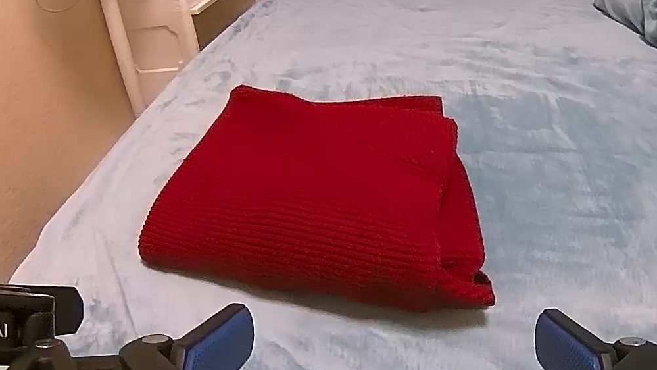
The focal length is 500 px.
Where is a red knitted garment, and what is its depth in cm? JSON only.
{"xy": [342, 199], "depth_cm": 40.9}
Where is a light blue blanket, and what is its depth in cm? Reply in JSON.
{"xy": [638, 202], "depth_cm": 50.9}
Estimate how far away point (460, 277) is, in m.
0.379
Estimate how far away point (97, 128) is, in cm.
108.8
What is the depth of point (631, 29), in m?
0.948
